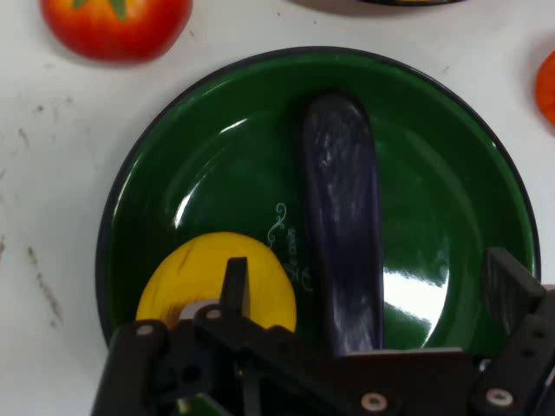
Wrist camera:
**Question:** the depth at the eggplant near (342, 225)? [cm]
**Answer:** 25.1 cm.

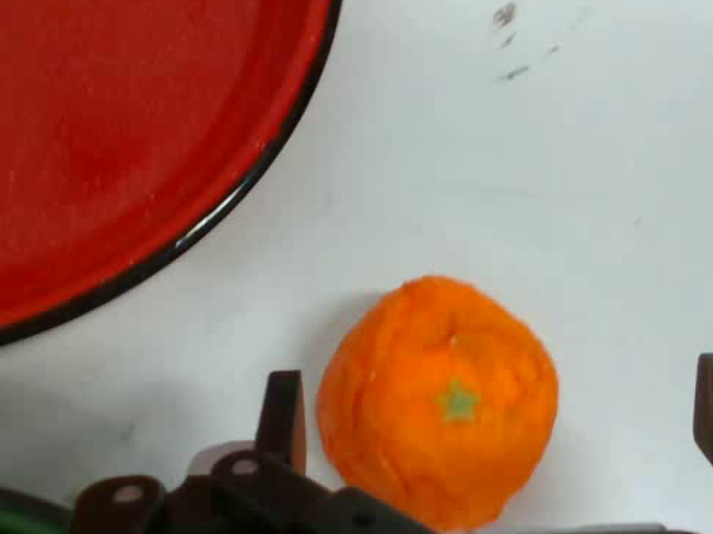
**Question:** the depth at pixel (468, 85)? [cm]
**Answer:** 27.3 cm.

